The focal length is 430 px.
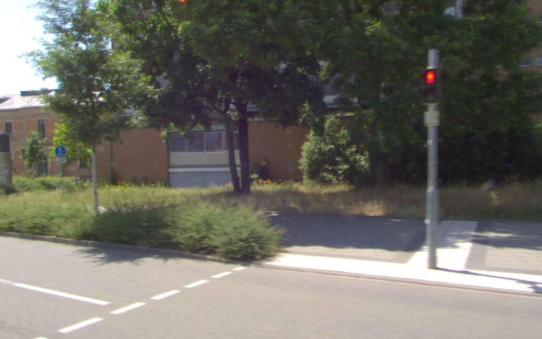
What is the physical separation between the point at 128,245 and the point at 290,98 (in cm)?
685

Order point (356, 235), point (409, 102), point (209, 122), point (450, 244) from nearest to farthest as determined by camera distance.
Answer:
point (450, 244), point (356, 235), point (409, 102), point (209, 122)

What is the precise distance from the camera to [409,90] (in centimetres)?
1347

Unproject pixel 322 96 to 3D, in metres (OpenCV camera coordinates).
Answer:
(1.65, -2.27, 13.89)

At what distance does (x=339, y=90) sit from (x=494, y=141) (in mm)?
10571

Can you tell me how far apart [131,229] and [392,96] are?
9.07 meters

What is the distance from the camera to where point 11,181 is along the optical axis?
2705 centimetres

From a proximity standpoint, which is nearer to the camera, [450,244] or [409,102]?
[450,244]

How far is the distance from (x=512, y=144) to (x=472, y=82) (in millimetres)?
8373

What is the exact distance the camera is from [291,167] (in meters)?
29.6

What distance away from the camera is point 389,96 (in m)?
14.1

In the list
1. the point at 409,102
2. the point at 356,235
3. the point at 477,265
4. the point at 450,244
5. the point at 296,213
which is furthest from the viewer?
the point at 296,213

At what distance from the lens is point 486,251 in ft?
27.6

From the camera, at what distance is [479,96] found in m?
14.8

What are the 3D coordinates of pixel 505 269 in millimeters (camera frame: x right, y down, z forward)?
(3822, 1572, 7051)

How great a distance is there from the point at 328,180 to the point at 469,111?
1163 cm

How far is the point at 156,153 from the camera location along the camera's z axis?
3193 centimetres

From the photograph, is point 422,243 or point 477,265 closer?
point 477,265

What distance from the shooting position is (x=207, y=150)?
31.2 metres

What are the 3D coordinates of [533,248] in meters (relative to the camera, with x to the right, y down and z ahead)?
(5.14, 1.49, 8.51)

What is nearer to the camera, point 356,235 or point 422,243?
point 422,243

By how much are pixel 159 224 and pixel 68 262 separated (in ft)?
6.76

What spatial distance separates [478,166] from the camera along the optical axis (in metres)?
20.4
